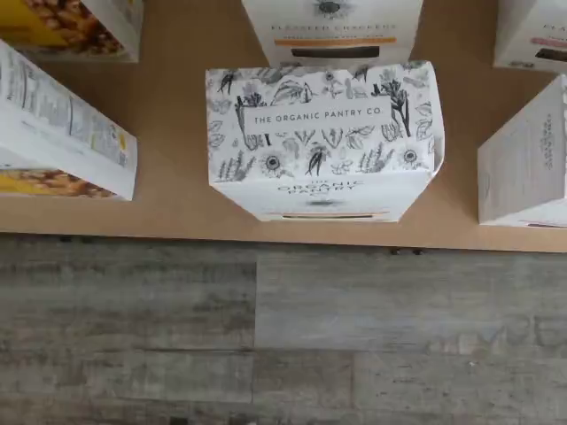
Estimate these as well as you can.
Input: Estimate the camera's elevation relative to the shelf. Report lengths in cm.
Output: The camera is at 45.6 cm.
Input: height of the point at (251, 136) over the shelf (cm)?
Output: It's 18.5 cm up.
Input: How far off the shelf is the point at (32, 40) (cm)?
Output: It's 5.0 cm up.
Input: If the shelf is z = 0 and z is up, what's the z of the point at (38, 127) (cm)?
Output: Its height is 15.6 cm.
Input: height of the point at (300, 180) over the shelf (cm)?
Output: It's 17.6 cm up.
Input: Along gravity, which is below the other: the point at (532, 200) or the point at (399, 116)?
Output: It's the point at (532, 200).
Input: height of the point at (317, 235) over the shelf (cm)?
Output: It's 0.0 cm up.
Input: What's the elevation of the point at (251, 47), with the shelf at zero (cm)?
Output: Its height is 0.0 cm.
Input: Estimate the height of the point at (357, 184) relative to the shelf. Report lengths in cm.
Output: It's 15.8 cm up.
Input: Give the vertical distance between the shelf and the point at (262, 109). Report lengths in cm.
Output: Its height is 18.6 cm.
